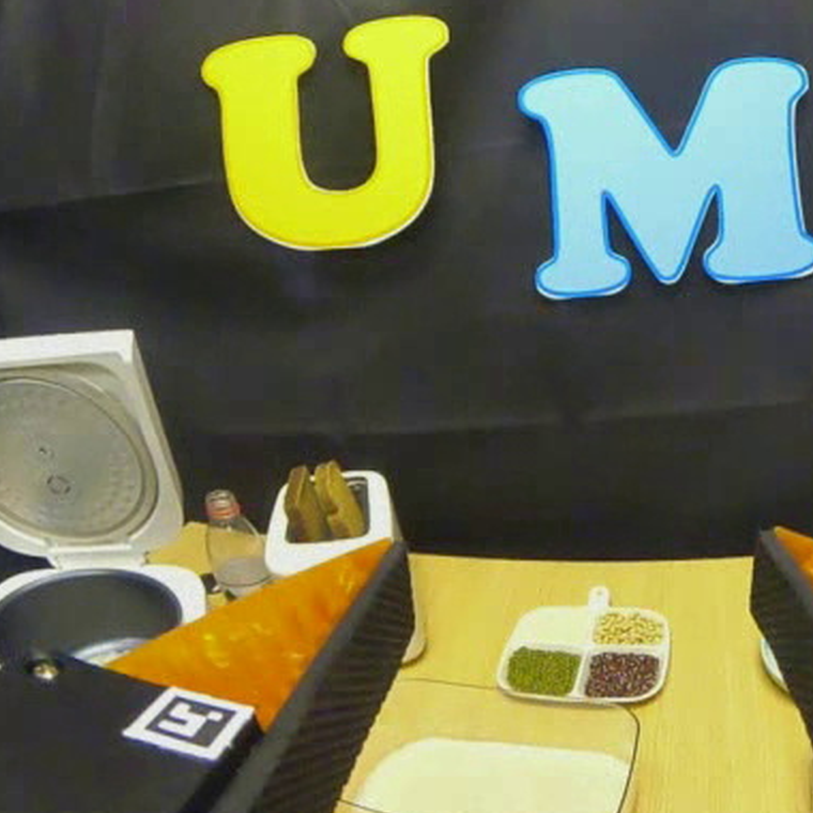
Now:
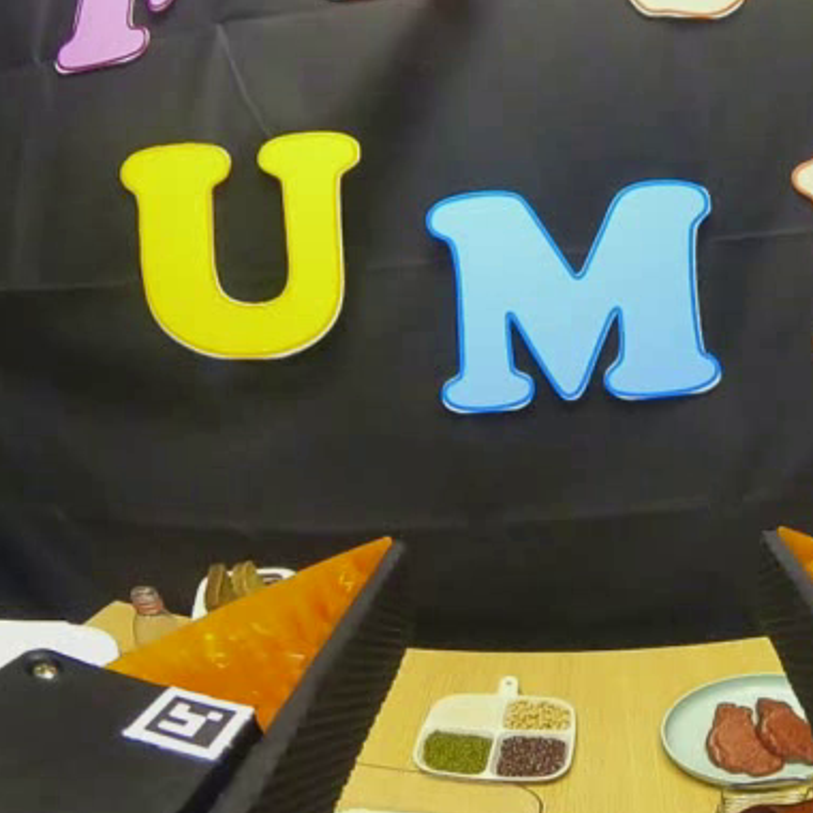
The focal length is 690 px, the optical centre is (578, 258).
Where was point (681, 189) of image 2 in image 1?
[778, 66]
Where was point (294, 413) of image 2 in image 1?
[382, 304]
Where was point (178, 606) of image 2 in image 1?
[257, 515]
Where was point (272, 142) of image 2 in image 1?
[358, 28]
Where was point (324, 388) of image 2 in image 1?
[413, 275]
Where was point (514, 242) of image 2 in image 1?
[609, 120]
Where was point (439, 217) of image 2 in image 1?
[531, 96]
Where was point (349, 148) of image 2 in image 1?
[438, 31]
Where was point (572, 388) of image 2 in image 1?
[670, 271]
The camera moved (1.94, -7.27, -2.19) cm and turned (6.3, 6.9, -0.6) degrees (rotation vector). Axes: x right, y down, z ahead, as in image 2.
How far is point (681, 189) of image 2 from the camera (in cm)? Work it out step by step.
In image 1: (778, 66)
Lens distortion: too large to triangulate
Depth ≈ 86.2 cm
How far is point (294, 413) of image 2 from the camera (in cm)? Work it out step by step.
In image 1: (382, 304)
Lens distortion: too large to triangulate
Depth ≈ 78.6 cm
